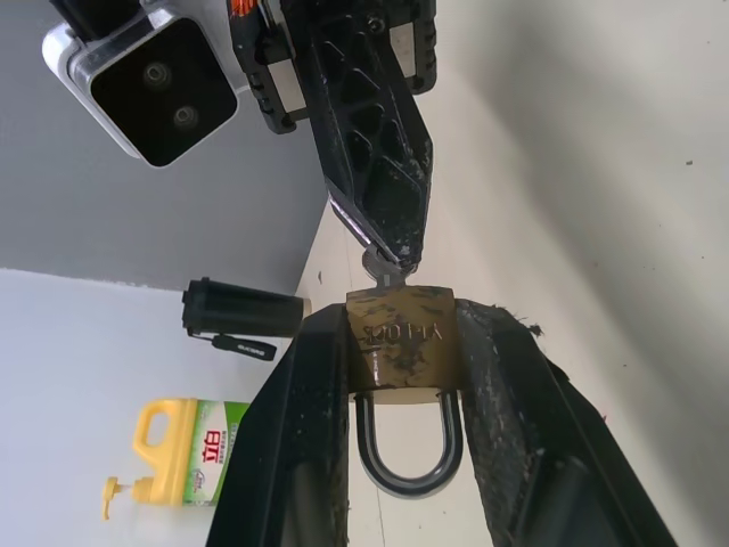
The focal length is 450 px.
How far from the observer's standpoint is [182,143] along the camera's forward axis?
0.493ft

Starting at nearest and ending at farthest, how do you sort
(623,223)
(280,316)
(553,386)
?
(553,386) → (623,223) → (280,316)

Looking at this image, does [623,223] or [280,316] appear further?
[280,316]

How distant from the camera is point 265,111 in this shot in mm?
150

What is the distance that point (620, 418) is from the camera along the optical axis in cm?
15.0

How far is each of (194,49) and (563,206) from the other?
15.2cm

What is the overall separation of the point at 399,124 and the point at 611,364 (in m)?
0.11

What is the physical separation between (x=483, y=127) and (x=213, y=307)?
16.42 inches

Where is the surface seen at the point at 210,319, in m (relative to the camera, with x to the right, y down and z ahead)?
(-0.191, 0.055, 0.564)

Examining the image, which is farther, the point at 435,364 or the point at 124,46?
the point at 124,46

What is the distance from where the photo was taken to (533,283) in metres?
0.20

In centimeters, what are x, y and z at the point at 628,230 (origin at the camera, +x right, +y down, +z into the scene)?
(9.4, -1.6, 15.8)

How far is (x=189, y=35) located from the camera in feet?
0.44

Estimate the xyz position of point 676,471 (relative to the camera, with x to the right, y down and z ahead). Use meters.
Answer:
(0.092, 0.057, 0.131)

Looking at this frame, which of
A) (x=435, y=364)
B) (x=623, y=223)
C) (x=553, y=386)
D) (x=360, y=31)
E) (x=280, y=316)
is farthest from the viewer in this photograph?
(x=280, y=316)

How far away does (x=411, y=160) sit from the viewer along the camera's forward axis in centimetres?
11.0

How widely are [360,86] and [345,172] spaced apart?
0.073 feet

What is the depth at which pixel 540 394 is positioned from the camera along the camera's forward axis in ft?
0.21

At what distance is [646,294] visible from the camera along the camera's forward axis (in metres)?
0.15

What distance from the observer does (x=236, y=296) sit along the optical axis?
0.58m

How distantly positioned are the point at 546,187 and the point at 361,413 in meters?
0.15

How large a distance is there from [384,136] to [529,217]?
124mm

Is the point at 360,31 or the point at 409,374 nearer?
the point at 409,374
